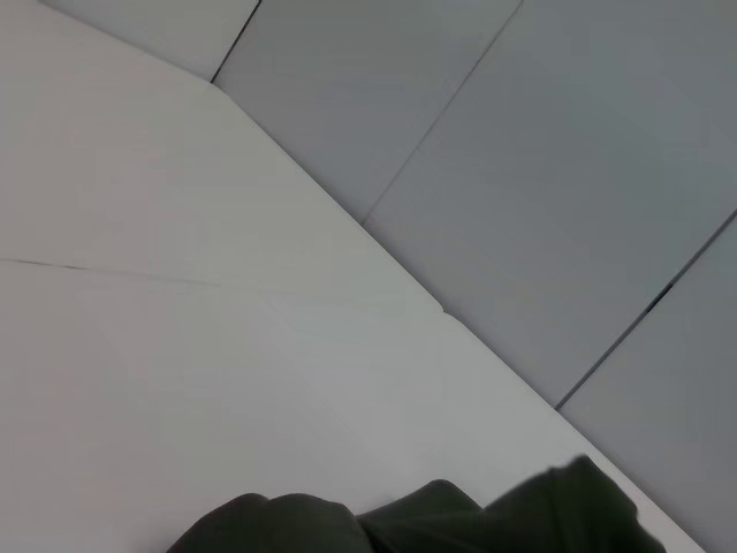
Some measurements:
What distance is the spot at pixel (365, 180) from the camera at? Use millimetres. -> 1016
From this vantage point, how far off is the spot at pixel (590, 93)? Use millimetres. -> 856
For the log: distance between the spot at pixel (601, 127) and the spot at pixel (69, 84)? Use millimetres. -> 599
How far into the scene is the spot at pixel (273, 40), counting from the camera? Use millimetres. -> 1096
